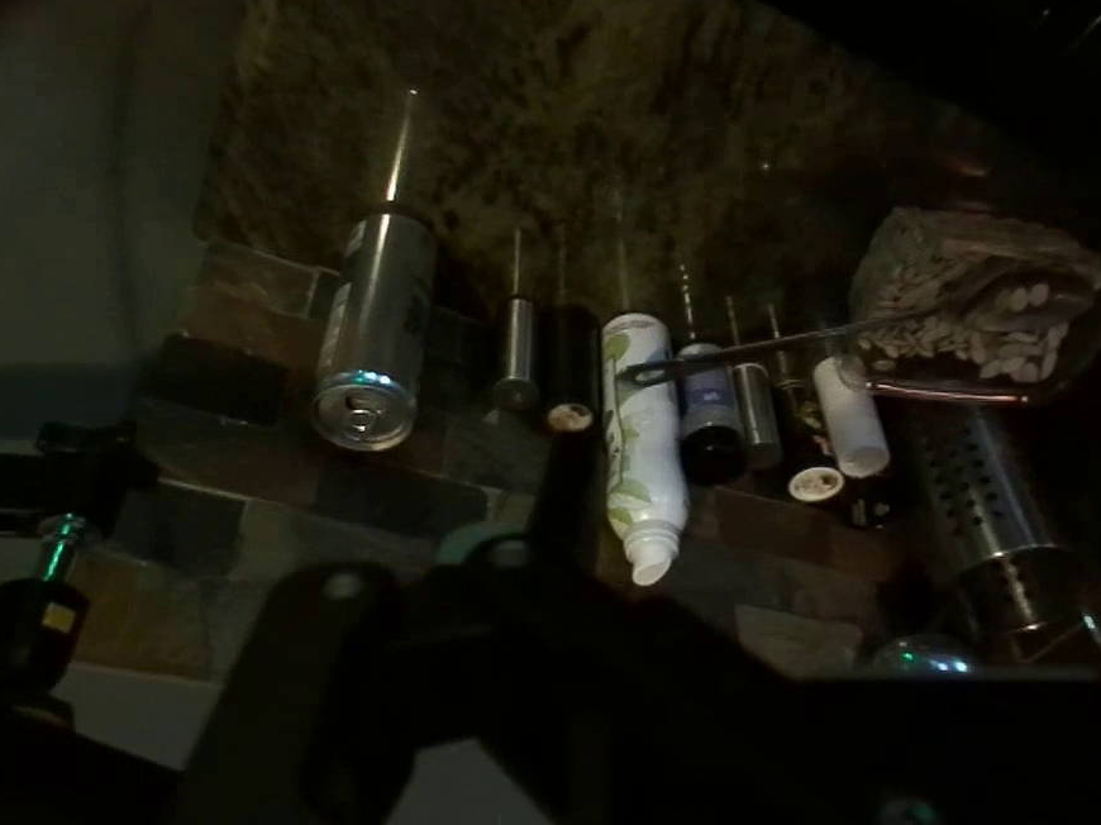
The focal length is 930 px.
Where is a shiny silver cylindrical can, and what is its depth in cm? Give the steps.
Position in the image: (367, 373)
Opposite edges: (328, 324), (424, 337)
Apparent span = √((424 − 328)² + (337 − 324)²) = 97 px
Actual span ≈ 5.4 cm
Depth = focal length × actual span ÷ apparent span = 930 × 5.4 ÷ 97 = 51.8 cm
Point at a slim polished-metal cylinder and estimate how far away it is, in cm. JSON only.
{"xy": [514, 386], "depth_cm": 61.0}
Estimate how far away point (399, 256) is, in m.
0.574
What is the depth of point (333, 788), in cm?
8.1
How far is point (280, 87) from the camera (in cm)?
53.6
